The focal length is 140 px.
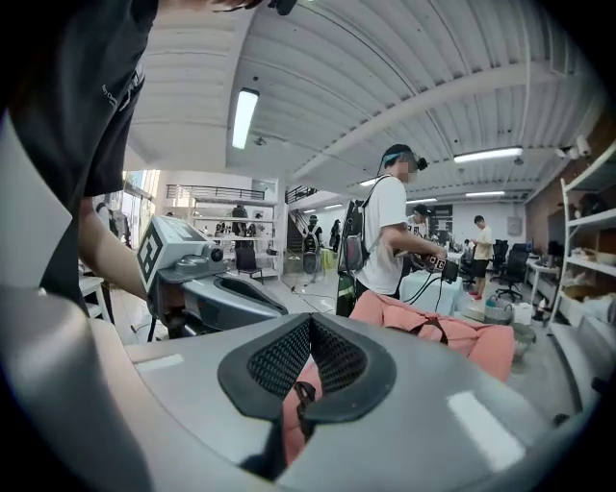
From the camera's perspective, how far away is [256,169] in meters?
3.531

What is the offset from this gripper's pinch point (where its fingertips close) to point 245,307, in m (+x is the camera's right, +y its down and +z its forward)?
(-0.049, 0.003, 0.009)

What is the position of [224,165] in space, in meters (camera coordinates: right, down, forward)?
(-2.059, -1.880, 3.012)

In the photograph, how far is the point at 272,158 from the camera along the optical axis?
3122 millimetres

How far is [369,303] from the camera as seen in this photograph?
0.587 metres

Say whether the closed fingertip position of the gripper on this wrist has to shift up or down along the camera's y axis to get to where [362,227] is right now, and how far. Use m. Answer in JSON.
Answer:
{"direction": "up", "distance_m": 0.142}

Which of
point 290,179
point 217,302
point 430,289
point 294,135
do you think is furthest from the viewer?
point 290,179

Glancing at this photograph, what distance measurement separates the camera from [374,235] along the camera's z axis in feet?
2.397

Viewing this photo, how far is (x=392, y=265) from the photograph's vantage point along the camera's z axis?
0.701m

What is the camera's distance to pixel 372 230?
2.418ft

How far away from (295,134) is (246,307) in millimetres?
2950

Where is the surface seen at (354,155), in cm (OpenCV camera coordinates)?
(98.8, -194.1, 286.5)

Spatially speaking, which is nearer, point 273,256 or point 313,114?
point 313,114

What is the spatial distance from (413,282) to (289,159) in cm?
347.0

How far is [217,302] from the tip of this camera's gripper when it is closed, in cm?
7.5

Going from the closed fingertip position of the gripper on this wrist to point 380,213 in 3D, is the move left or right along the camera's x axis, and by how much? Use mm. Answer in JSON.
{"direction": "right", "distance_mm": 347}

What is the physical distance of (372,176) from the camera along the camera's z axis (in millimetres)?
3920

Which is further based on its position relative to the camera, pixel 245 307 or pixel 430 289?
pixel 430 289

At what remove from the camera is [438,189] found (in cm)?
390.7

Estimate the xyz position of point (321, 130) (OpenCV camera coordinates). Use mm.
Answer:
(208, -1934, 2132)

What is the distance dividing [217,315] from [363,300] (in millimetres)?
623

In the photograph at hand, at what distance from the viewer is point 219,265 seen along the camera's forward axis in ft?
0.543

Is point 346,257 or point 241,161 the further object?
point 241,161

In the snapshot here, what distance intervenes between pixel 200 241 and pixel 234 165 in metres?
4.096

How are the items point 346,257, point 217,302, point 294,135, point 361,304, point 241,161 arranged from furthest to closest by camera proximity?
point 241,161
point 294,135
point 346,257
point 361,304
point 217,302

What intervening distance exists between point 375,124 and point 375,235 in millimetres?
2056

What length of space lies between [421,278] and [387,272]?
124.0cm
